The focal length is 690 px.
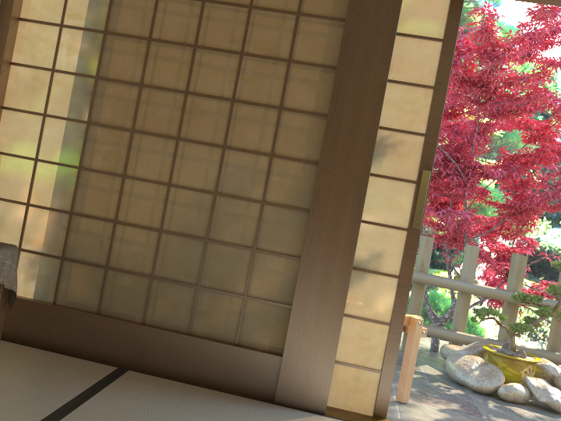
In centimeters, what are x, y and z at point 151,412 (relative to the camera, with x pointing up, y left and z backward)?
(-87, 56, -298)

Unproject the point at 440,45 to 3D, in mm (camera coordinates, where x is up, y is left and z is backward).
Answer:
(858, -831, -3619)

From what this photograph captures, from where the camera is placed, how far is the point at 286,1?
359cm

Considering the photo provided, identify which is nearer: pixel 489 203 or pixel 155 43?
pixel 155 43

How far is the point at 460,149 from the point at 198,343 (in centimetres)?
400

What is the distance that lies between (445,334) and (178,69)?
3580mm

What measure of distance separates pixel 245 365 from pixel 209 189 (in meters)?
0.93

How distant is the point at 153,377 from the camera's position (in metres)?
3.49

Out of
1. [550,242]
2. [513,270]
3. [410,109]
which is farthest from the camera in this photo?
[550,242]

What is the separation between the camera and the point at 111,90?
145 inches

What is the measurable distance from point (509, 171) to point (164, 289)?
4016mm

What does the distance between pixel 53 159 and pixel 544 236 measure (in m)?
7.59

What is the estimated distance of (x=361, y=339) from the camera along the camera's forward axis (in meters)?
3.66

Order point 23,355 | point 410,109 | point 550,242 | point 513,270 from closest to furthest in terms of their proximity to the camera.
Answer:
point 23,355
point 410,109
point 513,270
point 550,242

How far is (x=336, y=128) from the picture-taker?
11.4 feet

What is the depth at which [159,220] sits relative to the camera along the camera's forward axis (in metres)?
3.65

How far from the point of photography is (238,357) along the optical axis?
11.7 feet

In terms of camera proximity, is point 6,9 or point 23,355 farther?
point 6,9

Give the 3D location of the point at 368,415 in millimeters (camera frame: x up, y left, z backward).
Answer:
(-1062, -453, -3656)

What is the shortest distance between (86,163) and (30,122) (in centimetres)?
40

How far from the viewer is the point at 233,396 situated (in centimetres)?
346

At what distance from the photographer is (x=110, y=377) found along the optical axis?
335 centimetres

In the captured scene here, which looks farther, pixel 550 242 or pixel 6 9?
pixel 550 242
